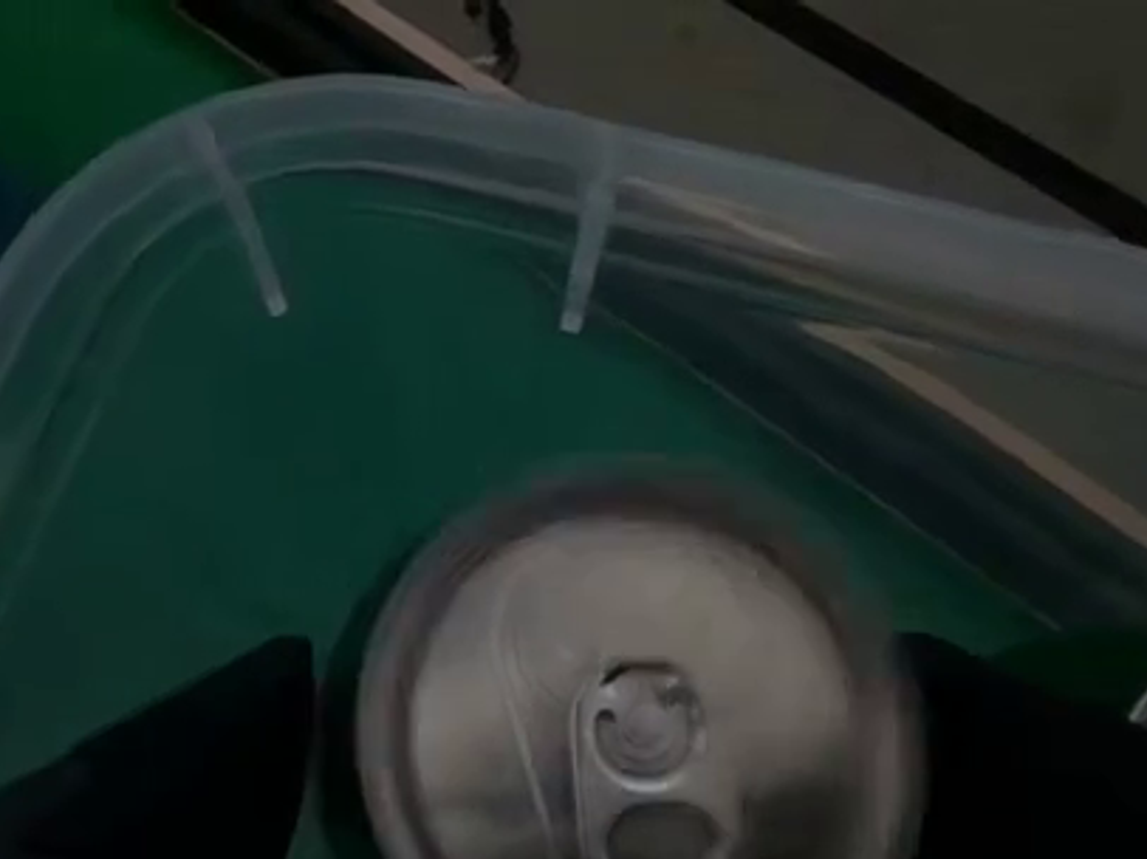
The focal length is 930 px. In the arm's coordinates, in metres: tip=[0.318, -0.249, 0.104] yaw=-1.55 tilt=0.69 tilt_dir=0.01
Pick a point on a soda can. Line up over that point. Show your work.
Soda can: pixel (625, 741)
Going straight down, the gripper lands at: (573, 668)
Error right in the image ≈ 0.002 m
Error up in the image ≈ -0.010 m
Image right, in the arm's axes = (cos(yaw), sin(yaw)) = (cos(-1.55), sin(-1.55)) = (0.021, -1.000)
Image up, in the arm's axes = (-sin(yaw), cos(yaw)) = (1.000, 0.021)
Move = error right · image right + error up · image up = 0.002 · (0.021, -1.000) + (-0.010) · (1.000, 0.021) = (-0.010, -0.002) m
Goal = tip + move = (0.318, -0.249) + (-0.010, -0.002) = (0.308, -0.251) m
Length of the move = √((-0.010)² + (-0.002)²) = 0.010 m
Lined up before the move (within 0.02 m)? 0.010 < 0.02, so yes
